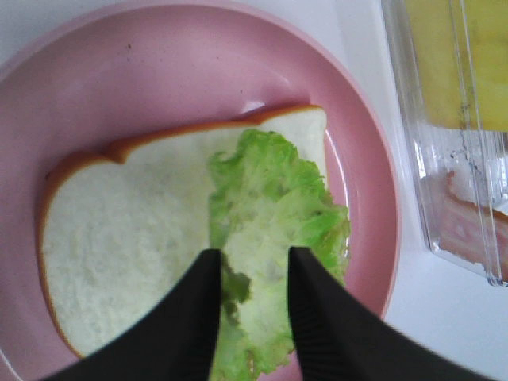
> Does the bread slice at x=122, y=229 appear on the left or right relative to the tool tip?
Left
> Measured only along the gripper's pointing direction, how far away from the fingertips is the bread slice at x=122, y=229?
33 millimeters
